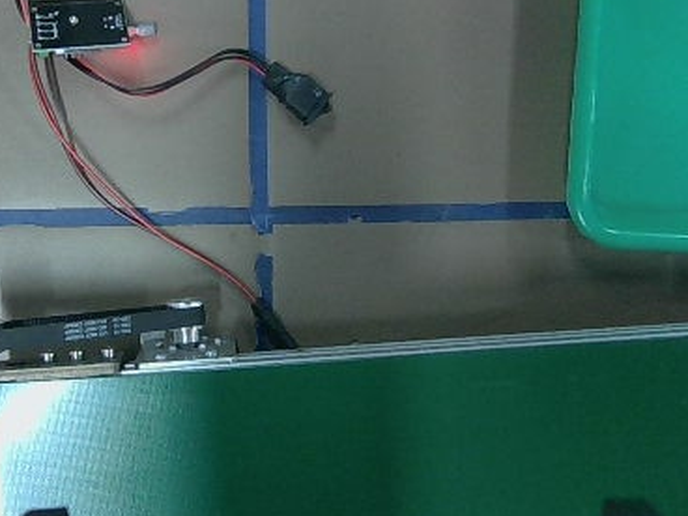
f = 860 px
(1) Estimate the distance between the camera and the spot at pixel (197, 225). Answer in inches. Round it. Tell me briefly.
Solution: About 19 inches from the camera.
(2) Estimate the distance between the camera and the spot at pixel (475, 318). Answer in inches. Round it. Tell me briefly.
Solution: About 20 inches from the camera.
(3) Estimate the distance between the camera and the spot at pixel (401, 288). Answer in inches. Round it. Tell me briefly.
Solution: About 20 inches from the camera.
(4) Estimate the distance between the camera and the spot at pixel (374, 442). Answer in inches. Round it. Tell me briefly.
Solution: About 17 inches from the camera.
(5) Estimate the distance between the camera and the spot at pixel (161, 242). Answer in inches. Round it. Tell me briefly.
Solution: About 19 inches from the camera.
